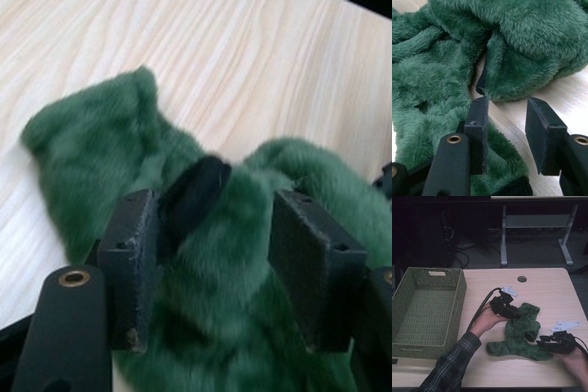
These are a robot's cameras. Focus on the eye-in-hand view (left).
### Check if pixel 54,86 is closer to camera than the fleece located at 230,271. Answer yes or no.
No.

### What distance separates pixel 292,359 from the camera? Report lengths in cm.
15.4

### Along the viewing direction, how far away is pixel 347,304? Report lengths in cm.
7.6

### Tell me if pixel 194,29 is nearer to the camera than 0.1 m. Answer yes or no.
No.

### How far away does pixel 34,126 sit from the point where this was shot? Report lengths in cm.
18.4

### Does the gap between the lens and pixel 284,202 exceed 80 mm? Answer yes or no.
Yes.

